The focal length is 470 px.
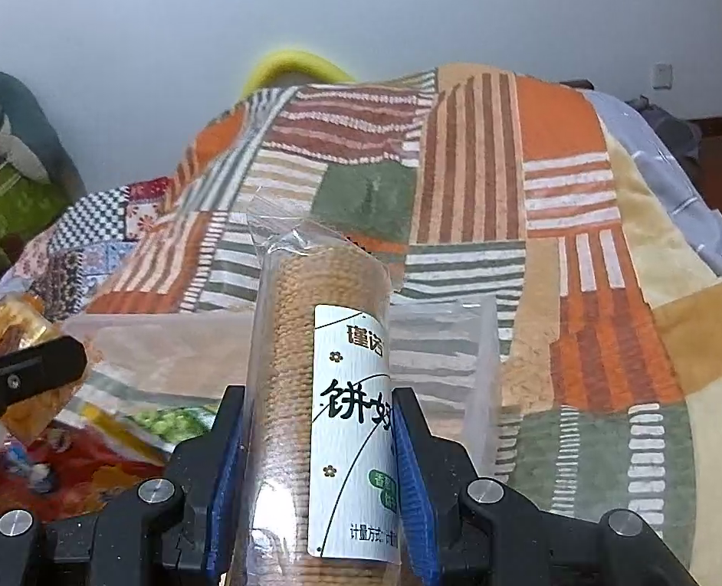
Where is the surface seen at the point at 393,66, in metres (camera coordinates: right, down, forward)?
(0.111, -0.689, 1.328)

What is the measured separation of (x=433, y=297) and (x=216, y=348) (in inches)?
9.71

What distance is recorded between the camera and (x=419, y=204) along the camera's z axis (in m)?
0.508

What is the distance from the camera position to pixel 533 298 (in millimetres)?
363

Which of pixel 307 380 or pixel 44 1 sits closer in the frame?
pixel 307 380

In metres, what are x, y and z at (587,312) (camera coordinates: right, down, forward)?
(0.164, 0.014, 0.314)

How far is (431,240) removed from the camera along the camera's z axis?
1.594 feet

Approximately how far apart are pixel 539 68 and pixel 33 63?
5.632ft

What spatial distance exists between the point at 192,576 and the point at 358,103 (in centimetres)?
62.9

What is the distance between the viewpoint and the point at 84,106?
1.351 meters

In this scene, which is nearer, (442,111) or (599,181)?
(599,181)

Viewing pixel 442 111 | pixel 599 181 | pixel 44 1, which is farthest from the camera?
pixel 44 1

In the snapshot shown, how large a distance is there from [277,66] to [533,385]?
1332 mm

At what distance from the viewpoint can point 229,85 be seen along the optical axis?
4.437 ft

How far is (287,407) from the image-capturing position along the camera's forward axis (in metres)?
0.099

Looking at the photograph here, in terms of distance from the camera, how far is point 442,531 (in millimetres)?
72

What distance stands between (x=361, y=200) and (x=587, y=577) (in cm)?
46.5

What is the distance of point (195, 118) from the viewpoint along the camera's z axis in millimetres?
1419

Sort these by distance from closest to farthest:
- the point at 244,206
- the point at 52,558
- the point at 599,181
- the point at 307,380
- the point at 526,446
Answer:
the point at 52,558, the point at 307,380, the point at 526,446, the point at 599,181, the point at 244,206

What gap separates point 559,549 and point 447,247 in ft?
1.380

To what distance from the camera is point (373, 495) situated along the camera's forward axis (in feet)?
0.294

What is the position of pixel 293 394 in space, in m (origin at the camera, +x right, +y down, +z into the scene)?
(-0.014, 0.022, 0.100)

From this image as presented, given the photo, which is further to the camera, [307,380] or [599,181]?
[599,181]
